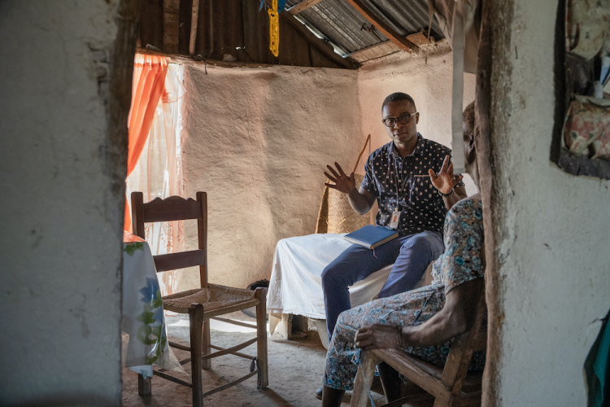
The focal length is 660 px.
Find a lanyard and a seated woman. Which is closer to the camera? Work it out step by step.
Lanyard: pixel (397, 183), depth ≈ 341.0 cm
Seated woman: pixel (420, 306), depth ≈ 236.2 cm
Compare the depths: 236.2 < 341.0
Closer to the camera: seated woman
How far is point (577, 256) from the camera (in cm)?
218.5
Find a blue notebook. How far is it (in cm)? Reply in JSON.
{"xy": [371, 236], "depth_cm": 329.4}
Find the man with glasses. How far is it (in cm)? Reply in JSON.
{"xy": [400, 205], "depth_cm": 337.4}
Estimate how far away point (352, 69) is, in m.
4.88
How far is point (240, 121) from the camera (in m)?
4.62
